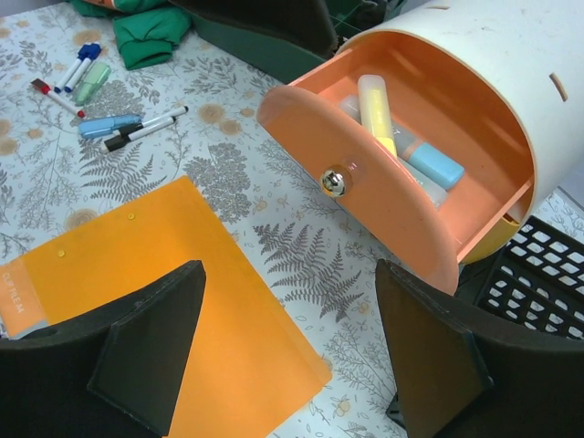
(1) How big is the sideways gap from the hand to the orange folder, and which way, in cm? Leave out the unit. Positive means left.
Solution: +3.9
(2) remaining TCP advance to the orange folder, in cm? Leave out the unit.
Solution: 4.2
